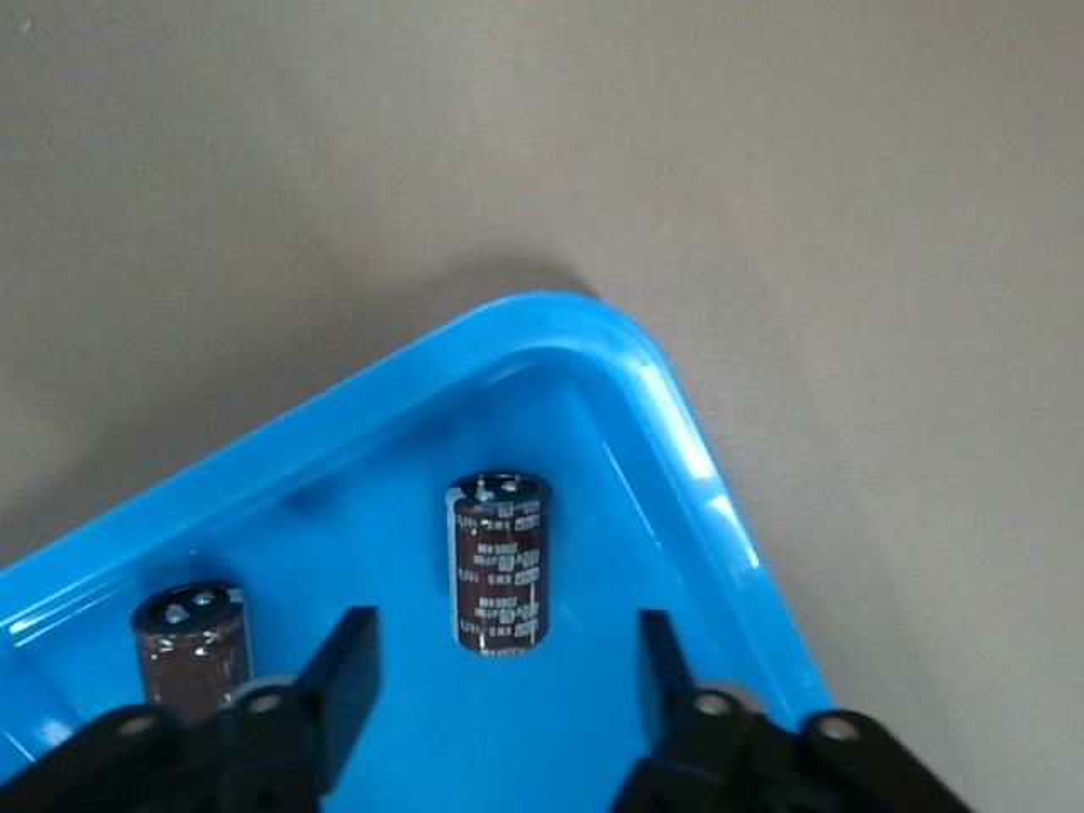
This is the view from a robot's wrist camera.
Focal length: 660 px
The dark brown electrolytic capacitor at (498, 508): how long?
Answer:
0.049m
Ignore everything else; how wide is the dark brown electrolytic capacitor at (498, 508)?
Answer:
0.026m
What's the range from the camera to the dark brown electrolytic capacitor at (498, 508)?
Answer:
0.166m
